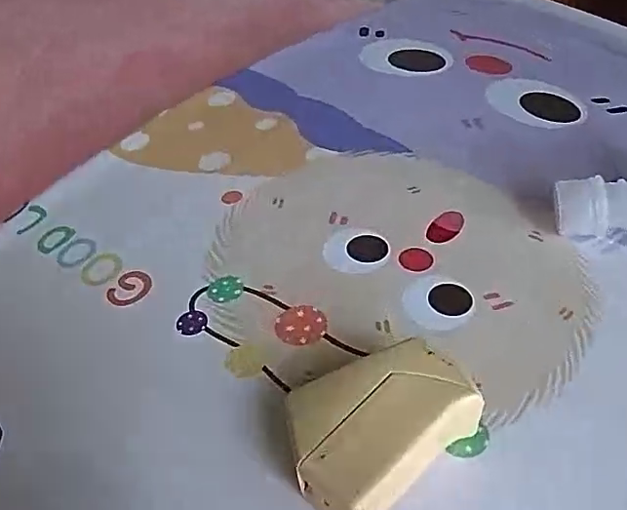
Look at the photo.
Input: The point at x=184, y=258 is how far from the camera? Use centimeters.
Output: approx. 28.0 centimeters
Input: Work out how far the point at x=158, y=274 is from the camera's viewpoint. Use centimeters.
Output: approx. 27.3 centimeters
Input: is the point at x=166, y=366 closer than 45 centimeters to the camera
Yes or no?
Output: yes
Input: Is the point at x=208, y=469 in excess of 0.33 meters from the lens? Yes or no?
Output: no
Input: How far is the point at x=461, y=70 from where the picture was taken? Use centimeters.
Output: approx. 41.6 centimeters
